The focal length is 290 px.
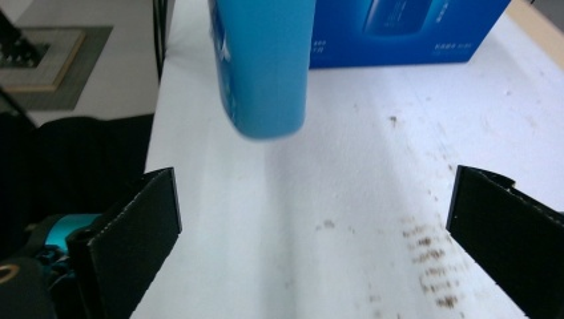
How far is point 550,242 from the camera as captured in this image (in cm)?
6.3

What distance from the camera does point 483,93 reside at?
0.34 meters

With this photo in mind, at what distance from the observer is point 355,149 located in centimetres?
29.2

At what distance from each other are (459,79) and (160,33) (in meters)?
0.40

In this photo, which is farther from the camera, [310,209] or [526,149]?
[526,149]

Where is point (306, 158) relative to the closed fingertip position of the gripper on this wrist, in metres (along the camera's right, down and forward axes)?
(0.016, -0.007, 0.172)

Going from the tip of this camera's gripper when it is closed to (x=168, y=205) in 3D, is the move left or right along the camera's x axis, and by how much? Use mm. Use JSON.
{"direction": "left", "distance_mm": 45}

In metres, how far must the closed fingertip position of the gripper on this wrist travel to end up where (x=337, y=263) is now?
0.14

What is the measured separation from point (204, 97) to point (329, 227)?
0.658 feet

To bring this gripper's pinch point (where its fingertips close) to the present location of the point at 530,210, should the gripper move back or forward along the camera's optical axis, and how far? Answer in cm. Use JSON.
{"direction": "back", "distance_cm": 4.4}

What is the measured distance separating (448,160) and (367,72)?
14.2cm

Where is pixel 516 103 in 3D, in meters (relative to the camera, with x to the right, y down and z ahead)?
(0.272, -0.065, 0.332)

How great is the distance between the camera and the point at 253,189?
26.6cm

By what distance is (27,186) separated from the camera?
0.32 m

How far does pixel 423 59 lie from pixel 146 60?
53.58 inches

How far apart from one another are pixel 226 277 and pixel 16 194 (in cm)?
25.9

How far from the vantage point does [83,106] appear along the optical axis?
1.19 metres

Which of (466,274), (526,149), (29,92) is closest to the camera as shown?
(466,274)

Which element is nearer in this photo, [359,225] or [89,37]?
[359,225]

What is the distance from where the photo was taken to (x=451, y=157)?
288 mm

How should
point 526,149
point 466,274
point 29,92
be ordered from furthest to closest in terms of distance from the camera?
point 29,92, point 526,149, point 466,274

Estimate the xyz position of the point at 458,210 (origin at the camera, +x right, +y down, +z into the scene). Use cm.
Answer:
(5.7, 1.7, 9.4)

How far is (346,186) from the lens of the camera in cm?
26.8

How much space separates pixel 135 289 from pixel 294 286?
0.17 m

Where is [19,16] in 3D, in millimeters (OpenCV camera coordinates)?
(-1407, -765, 1547)

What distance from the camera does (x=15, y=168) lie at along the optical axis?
31.8 centimetres

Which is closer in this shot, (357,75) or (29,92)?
(357,75)
